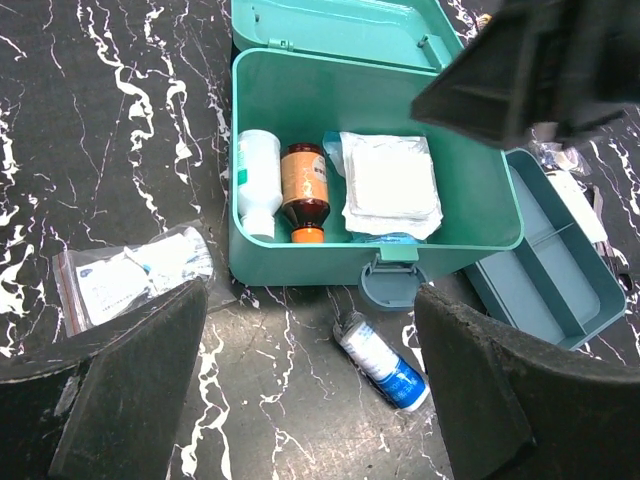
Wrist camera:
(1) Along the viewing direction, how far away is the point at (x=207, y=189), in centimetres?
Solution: 37.3
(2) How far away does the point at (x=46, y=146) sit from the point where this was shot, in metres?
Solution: 0.348
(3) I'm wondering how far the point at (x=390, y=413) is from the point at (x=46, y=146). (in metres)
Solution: 0.389
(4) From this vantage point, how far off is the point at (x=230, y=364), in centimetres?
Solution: 32.5
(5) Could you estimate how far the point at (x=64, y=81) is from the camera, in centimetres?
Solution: 37.4
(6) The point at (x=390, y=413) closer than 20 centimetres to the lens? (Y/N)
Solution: N
